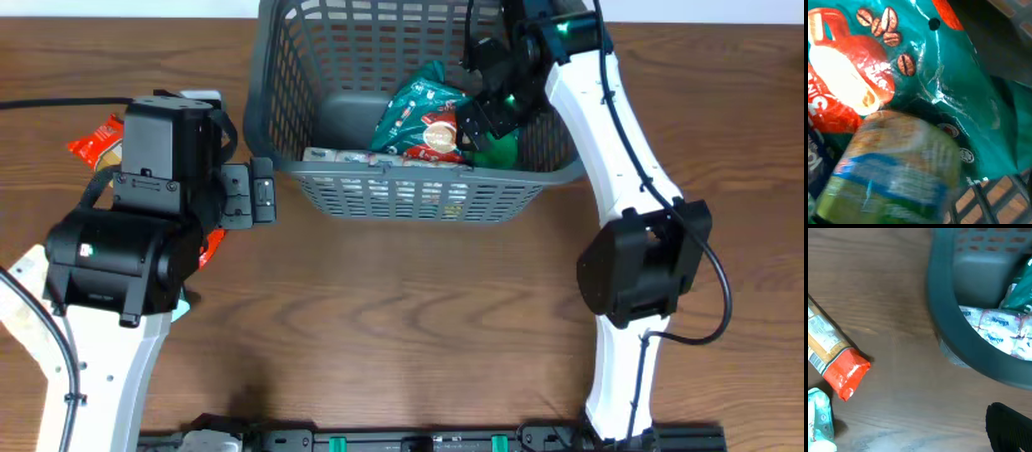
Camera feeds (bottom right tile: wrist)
Depth reading at point (882, 256) (metres)? 0.456 m
Is point (874, 419) at a shallower depth than the small teal pack at pixel (816, 424)? (yes/no) no
Is the distance from the camera to point (883, 308) smaller than the distance from the camera to the red-ended packet at pixel (810, 334)? (yes/no) no
Give me the range from the camera to point (953, 421). Give it in metres. 0.387 m
Please determine how far apart point (883, 308) and the small teal pack at pixel (816, 424) are. Give it in metres. 0.256 m
